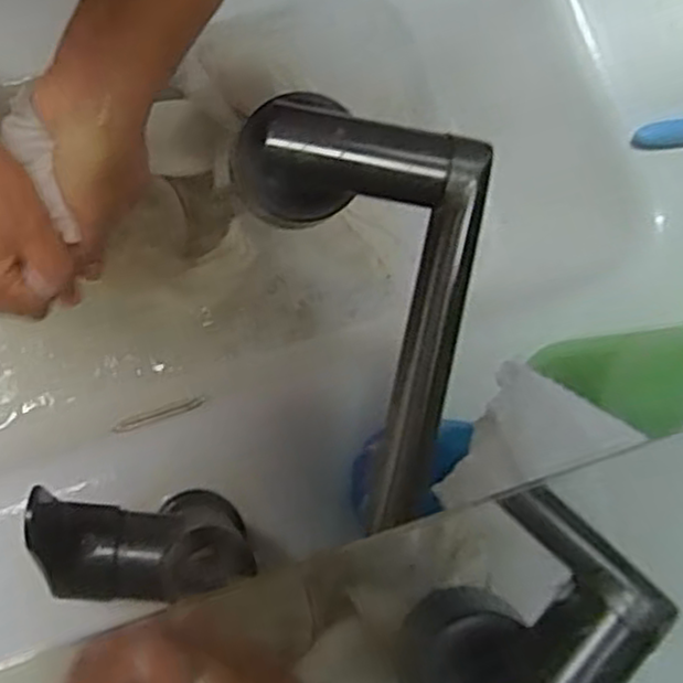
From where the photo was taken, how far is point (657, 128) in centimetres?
51.4

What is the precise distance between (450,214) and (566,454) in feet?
0.278

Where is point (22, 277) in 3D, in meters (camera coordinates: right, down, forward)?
(-0.174, -0.034, 0.393)

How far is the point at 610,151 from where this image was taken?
52.7cm

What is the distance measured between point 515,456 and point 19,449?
0.357 meters

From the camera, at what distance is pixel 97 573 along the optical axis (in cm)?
36.0

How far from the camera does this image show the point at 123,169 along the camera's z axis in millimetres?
383

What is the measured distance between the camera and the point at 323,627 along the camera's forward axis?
0.562 m

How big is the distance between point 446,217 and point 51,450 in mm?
348

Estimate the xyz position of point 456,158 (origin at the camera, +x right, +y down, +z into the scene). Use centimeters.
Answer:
(3.6, -6.2, 26.2)

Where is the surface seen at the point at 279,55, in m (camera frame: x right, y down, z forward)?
(-0.044, -0.204, 0.524)

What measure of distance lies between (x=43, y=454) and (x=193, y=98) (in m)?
0.272

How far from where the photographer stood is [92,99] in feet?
1.137

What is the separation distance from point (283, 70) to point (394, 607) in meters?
0.369

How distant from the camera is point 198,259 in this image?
534 mm

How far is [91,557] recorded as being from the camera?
35.7cm

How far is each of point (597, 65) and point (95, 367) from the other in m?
0.387

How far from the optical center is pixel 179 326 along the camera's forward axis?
0.526 metres
